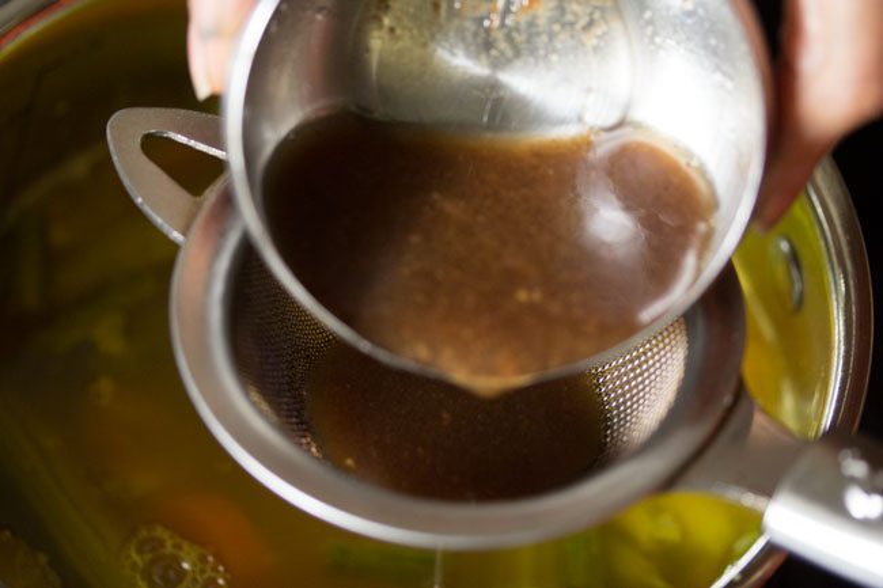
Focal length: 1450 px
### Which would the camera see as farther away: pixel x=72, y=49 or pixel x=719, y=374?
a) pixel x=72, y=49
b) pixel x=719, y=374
a

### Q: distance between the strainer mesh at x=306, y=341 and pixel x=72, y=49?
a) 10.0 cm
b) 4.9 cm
a

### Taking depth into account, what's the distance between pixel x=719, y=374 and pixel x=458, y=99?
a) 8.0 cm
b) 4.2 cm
a

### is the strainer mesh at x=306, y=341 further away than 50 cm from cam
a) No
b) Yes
a

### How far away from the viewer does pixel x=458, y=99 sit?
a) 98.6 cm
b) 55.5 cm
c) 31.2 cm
c

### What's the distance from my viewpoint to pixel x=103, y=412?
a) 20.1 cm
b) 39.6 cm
b

